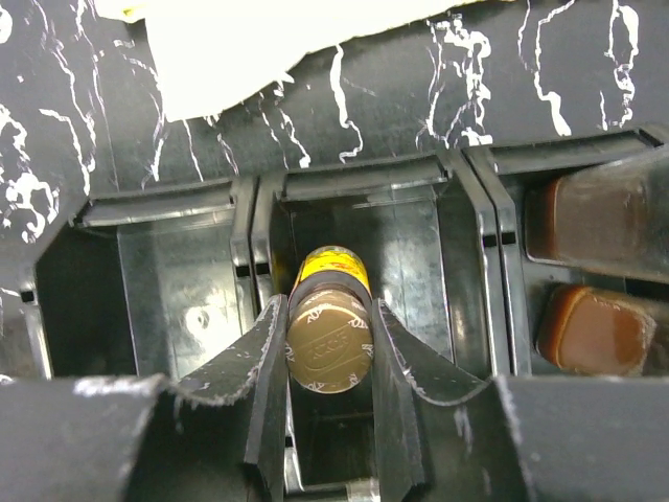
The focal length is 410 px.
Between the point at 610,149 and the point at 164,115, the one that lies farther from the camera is the point at 164,115.
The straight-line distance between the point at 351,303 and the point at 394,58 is 21 centimeters.
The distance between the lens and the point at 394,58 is 27 centimeters.
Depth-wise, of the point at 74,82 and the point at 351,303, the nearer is the point at 351,303.
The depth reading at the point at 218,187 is 24 centimeters.
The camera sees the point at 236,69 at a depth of 25 centimeters.
